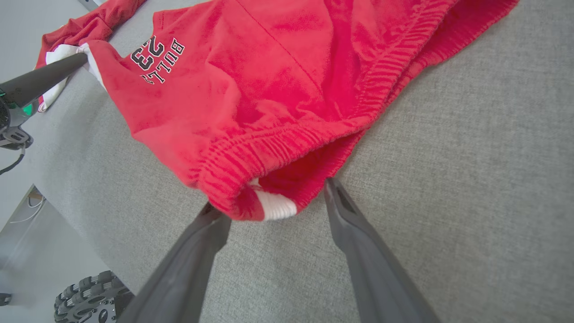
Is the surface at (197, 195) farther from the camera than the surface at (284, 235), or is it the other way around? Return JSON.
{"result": "surface at (197, 195)"}
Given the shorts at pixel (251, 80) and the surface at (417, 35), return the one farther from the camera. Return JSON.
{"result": "shorts at pixel (251, 80)"}
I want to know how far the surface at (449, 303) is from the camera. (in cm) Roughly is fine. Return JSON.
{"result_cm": 8}
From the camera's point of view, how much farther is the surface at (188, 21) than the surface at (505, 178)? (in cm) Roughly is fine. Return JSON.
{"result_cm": 12}
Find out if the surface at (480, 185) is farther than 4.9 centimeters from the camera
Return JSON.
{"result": true}
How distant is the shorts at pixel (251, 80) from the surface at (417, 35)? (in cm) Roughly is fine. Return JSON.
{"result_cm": 10}
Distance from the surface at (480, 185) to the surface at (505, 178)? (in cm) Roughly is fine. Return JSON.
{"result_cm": 1}
